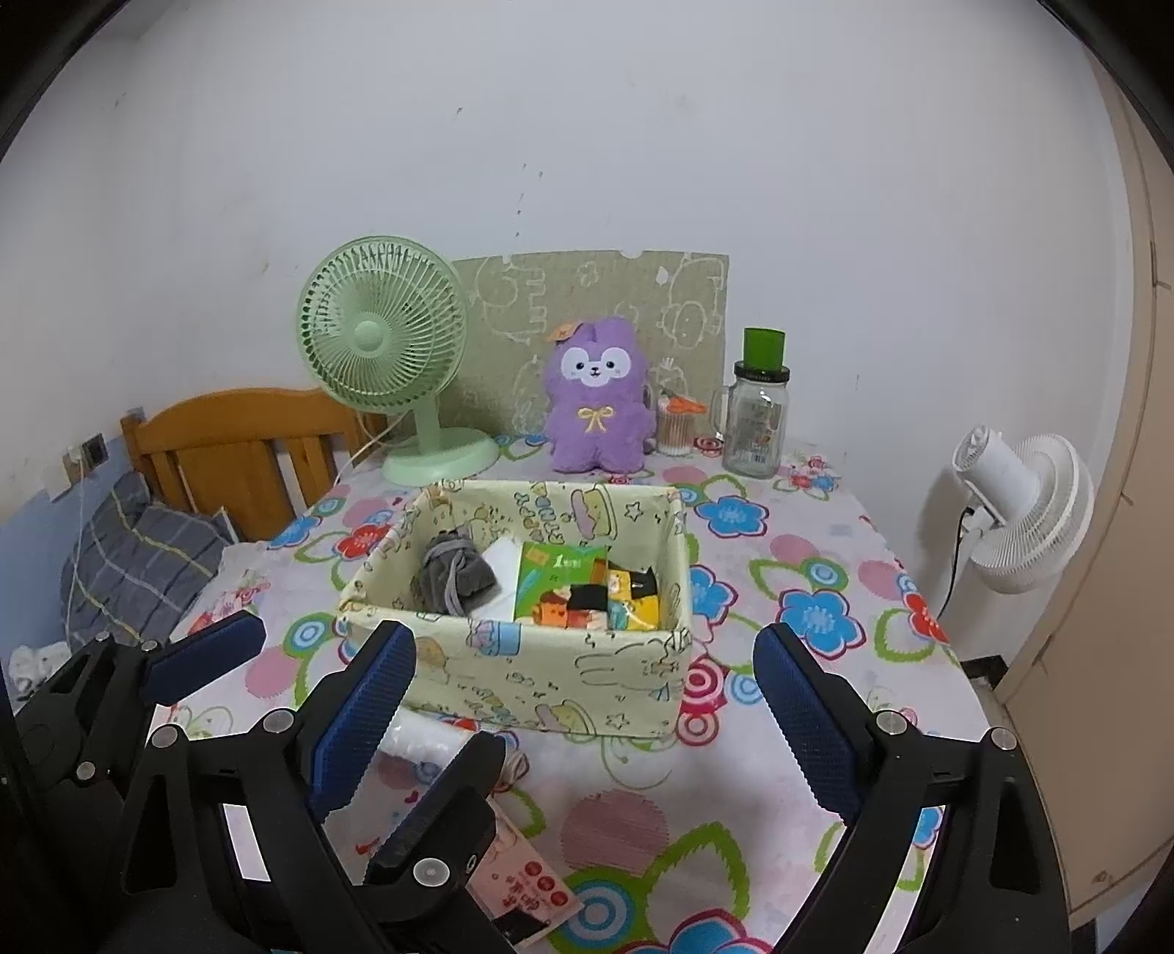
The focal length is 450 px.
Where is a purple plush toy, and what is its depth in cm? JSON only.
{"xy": [599, 397], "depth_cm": 56.1}
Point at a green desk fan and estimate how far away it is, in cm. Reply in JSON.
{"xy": [386, 346], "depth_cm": 44.3}
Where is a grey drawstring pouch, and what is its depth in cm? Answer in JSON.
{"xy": [452, 577], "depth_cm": 28.8}
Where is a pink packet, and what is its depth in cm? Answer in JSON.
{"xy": [529, 889], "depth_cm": 16.3}
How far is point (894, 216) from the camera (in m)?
0.47
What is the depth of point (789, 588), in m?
0.37
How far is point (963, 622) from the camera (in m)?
0.83
